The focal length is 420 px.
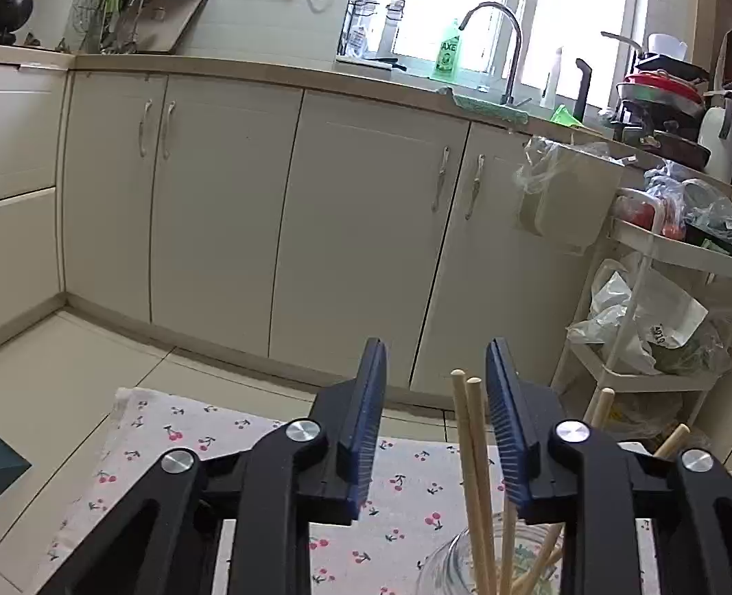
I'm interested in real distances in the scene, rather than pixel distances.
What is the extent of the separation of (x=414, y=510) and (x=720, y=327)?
867 millimetres

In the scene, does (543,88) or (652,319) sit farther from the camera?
(543,88)

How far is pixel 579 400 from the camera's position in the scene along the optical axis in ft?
2.87

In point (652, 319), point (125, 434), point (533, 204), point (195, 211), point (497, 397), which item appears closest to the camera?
point (497, 397)

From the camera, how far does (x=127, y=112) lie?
89.1cm

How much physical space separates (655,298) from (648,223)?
0.15m

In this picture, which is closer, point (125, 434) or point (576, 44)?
point (125, 434)

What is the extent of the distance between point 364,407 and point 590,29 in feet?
5.64

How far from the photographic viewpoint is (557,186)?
717 mm

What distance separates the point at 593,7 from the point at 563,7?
12.9 cm

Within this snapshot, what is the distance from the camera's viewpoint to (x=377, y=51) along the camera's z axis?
1.31 m

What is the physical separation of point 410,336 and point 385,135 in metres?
0.47

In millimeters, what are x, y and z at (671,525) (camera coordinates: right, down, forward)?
(53, 45, 54)

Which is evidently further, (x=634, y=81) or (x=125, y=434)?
(x=634, y=81)

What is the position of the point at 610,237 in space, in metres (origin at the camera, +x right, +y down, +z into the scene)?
(0.499, -0.114, 0.757)

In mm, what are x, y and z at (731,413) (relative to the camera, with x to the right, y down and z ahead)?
(837, 316, 695)

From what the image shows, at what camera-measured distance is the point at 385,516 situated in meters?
0.29

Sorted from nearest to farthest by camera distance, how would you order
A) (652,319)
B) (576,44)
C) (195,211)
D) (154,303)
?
(652,319), (195,211), (154,303), (576,44)

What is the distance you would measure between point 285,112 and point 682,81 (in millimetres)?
1146

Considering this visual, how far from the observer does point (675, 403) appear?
2.663 ft

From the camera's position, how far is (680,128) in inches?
35.59

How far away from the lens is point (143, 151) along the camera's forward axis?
923mm

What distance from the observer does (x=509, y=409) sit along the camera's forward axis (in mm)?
89
